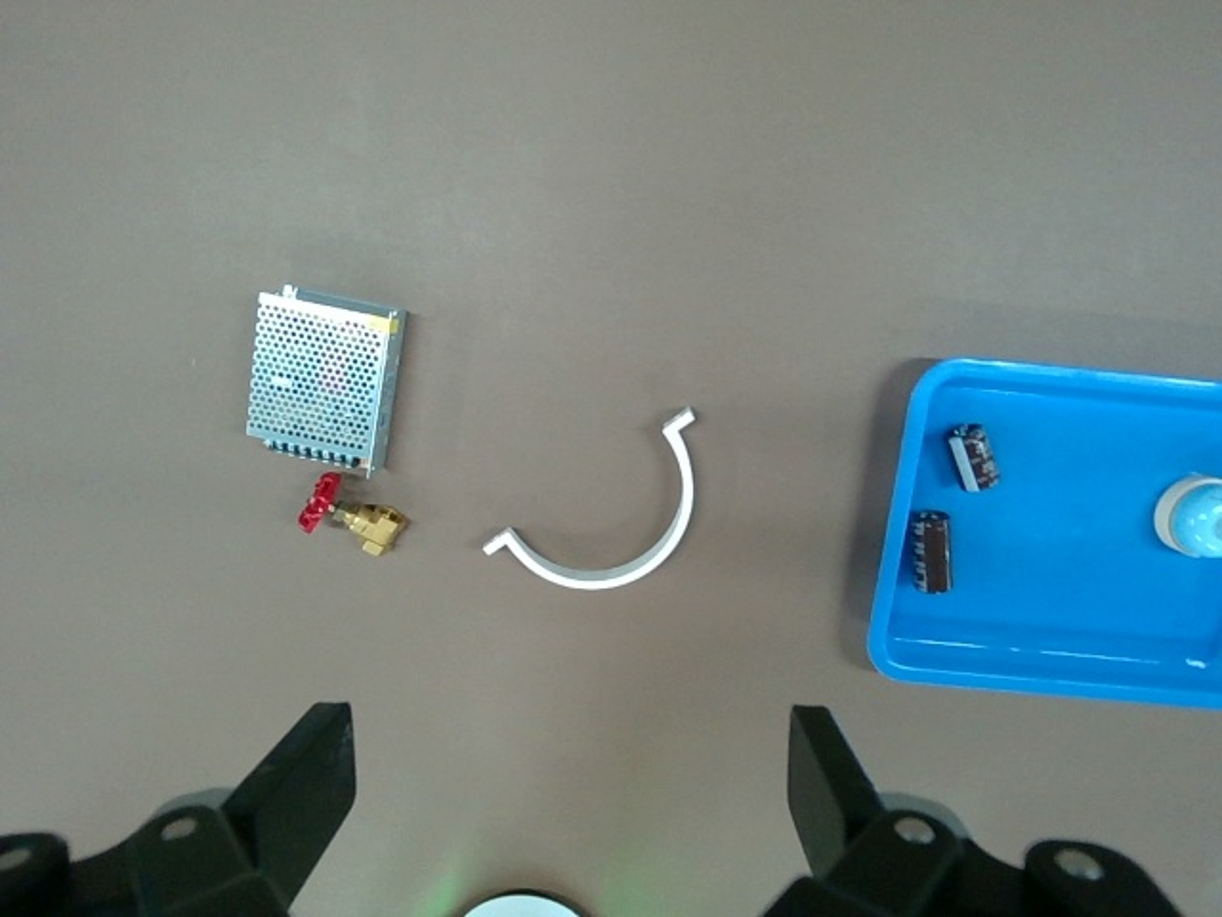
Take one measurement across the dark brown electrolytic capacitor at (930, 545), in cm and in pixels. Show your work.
Physical size ≈ 6.7 cm
Edges: (930, 511), (930, 593)
Size in pixels = 593 − 511 = 82 px
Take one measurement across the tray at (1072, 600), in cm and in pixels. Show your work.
Physical size ≈ 26.2 cm
Edges: (1043, 691), (1070, 370)
Size in pixels = √((1070 − 1043)² + (691 − 370)²) = 322 px
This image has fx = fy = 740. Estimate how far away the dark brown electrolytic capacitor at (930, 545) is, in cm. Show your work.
Depth = focal length × physical size ÷ size in pixels = 740 × 6.7 ÷ 82 = 60.5 cm
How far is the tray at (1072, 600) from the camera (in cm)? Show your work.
Depth = focal length × physical size ÷ size in pixels = 740 × 26.2 ÷ 322 = 60.2 cm
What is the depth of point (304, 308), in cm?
54.2
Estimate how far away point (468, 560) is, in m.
0.619
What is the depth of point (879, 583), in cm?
59.0
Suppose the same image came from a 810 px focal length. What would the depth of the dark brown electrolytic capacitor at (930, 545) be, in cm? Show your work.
Depth = focal length × physical size ÷ size in pixels = 810 × 6.7 ÷ 82 = 66.2 cm
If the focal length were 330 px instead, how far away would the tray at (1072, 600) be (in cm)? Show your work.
Depth = focal length × physical size ÷ size in pixels = 330 × 26.2 ÷ 322 = 26.9 cm
